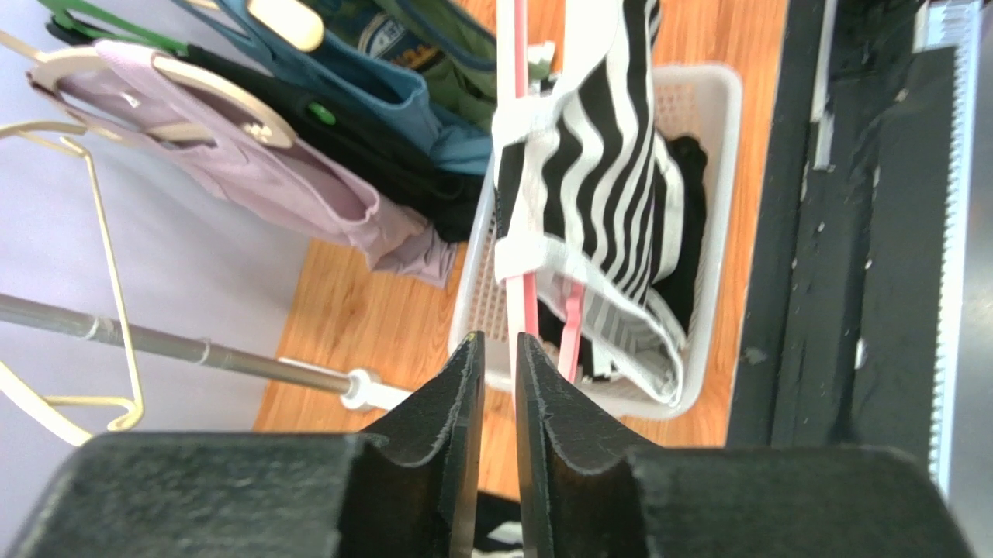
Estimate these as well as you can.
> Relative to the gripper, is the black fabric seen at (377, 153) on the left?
Yes.
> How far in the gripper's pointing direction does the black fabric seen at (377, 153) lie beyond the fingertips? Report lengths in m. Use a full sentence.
Projected onto the approach axis, the distance from the fingertips to the black fabric seen at (377, 153) comes to 0.329 m.
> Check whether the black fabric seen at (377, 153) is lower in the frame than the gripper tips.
No.
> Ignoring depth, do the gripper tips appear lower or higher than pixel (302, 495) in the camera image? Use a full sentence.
In the camera image, the gripper tips appear higher than pixel (302, 495).
